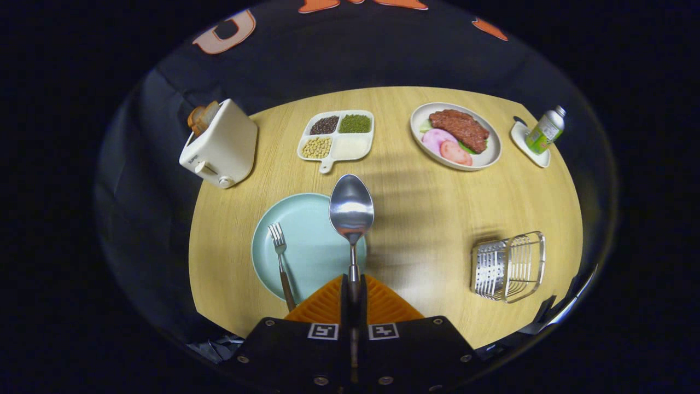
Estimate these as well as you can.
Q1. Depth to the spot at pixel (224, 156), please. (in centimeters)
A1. 29.2 centimeters

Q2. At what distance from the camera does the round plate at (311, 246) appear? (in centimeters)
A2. 29.0 centimeters

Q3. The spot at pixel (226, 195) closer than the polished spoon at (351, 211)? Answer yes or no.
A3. no

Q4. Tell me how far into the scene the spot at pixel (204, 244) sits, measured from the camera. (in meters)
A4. 0.341 meters

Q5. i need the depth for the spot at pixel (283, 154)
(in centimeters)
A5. 39.4 centimeters

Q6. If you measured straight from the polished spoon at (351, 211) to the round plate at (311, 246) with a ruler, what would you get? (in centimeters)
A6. 16.7 centimeters

